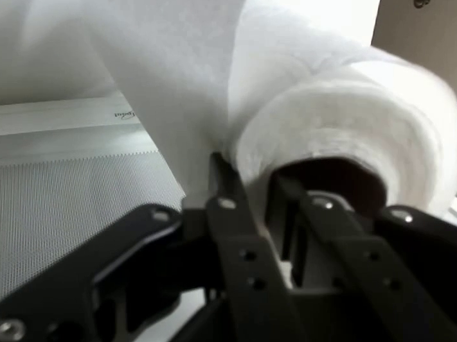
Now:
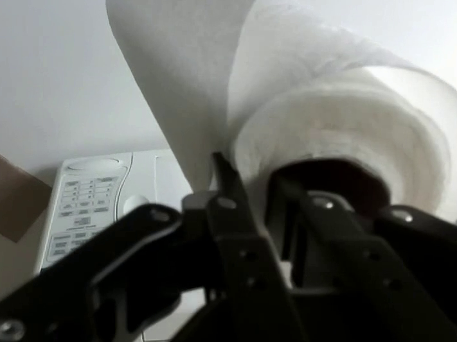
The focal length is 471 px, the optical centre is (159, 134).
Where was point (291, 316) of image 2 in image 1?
on the gripper
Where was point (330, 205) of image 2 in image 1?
on the gripper
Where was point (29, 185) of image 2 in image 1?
out of view
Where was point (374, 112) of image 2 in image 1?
moved
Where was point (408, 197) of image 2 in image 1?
moved
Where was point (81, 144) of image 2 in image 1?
out of view
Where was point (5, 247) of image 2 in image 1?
out of view
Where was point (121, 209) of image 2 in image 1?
out of view
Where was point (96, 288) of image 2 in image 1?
on the gripper
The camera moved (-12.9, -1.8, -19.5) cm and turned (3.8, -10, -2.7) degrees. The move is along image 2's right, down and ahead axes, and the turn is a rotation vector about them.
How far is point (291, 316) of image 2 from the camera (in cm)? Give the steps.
In image 1: it moves with the camera, so can't triangulate
Estimated depth: about 7.8 cm
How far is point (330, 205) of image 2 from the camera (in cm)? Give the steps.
In image 1: it moves with the camera, so can't triangulate
Estimated depth: about 12.7 cm
